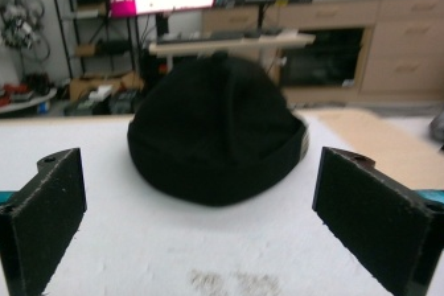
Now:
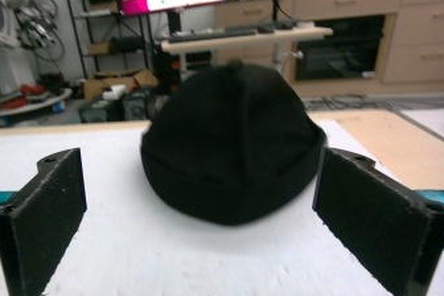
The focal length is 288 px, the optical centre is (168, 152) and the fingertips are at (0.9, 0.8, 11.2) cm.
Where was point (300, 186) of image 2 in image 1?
[282, 172]
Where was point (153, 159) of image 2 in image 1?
[140, 143]
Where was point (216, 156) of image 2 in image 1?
[201, 140]
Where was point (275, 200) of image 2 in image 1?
[258, 182]
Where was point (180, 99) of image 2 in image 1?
[167, 87]
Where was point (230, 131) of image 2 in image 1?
[215, 116]
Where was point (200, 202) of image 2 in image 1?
[185, 183]
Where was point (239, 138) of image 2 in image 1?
[224, 122]
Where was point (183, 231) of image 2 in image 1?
[168, 212]
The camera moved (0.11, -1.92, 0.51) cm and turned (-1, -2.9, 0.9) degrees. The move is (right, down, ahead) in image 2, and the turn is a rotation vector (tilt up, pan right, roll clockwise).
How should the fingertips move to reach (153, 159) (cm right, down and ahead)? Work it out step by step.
In image 1: (140, 143)
Lens distortion: small
Without the rotation = (140, 143) rotated by (1, 2.9, -0.9) degrees = (154, 138)
Disparity in y = 138 - 159 = -21 px
Pixels from centre = 138 - 152 = -14 px
Depth = (focal length × move down - pixels from centre × move ahead) / disparity = (288 × (-1.92) - (-14) × 0.51) / (-21) = (-552.96 - (-7.14)) / (-21) = -545.82 / (-21) = 26.0 cm
Right of the camera = (x - centre x) × depth / focal length = (153 - 168) × 26.0 / 288 = -1.4 cm
Down from the camera = (y - centre y) × depth / focal length = (159 - 152) × 26.0 / 288 = 0.6 cm
Offset = (right, down, depth) - fingertips = (-1.4, 0.6, 26.0) - (0.9, 0.8, 11.2) = (-2.3, -0.2, 14.8) cm
Would closing now pinch that exact spot? no
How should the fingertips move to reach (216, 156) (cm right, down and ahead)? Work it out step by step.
In image 1: (201, 140)
Lens distortion: small
Without the rotation = (201, 140) rotated by (1, 2.9, -0.9) degrees = (216, 134)
Disparity in y = 134 - 156 = -22 px
Pixels from centre = 134 - 152 = -18 px
Depth = (focal length × move down - pixels from centre × move ahead) / disparity = (288 × (-1.92) - (-18) × 0.51) / (-22) = (-552.96 - (-9.18)) / (-22) = -543.78 / (-22) = 24.7 cm
Right of the camera = (x - centre x) × depth / focal length = (216 - 168) × 24.7 / 288 = 4.1 cm
Down from the camera = (y - centre y) × depth / focal length = (156 - 152) × 24.7 / 288 = 0.3 cm
Offset = (right, down, depth) - fingertips = (4.1, 0.3, 24.7) - (0.9, 0.8, 11.2) = (3.2, -0.5, 13.5) cm
Would closing now pinch that exact spot? no
